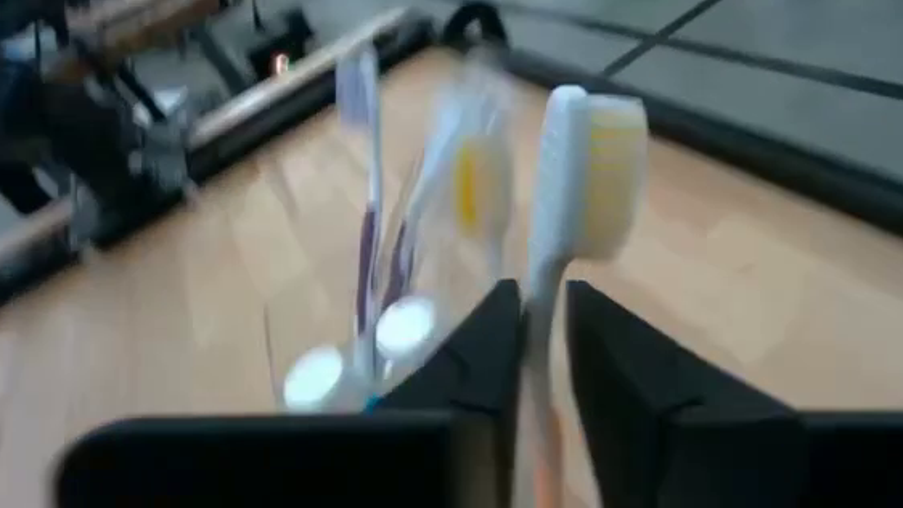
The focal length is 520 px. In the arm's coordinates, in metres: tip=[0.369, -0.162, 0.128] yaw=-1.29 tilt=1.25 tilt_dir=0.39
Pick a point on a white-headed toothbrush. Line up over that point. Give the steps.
White-headed toothbrush: at (569, 185)
Where the gripper would land: (549, 303)
Offset right in the image ≈ 0.012 m
Offset up in the image ≈ 0.000 m
Image right, in the arm's axes = (cos(yaw), sin(yaw)) = (cos(-1.29), sin(-1.29)) = (0.277, -0.961)
Image up, in the arm's axes = (-sin(yaw), cos(yaw)) = (0.961, 0.277)
Move = offset right · image right + offset up · image up = 0.012 · (0.277, -0.961) + 0.000 · (0.961, 0.277) = (0.003, -0.012) m
New position = tip + move = (0.369, -0.162) + (0.003, -0.012) = (0.372, -0.174) m
Distance to move = √(0.003² + (-0.012)²) = 0.012 m
Already lined up (within 0.02 m)? 0.012 < 0.02, so yes
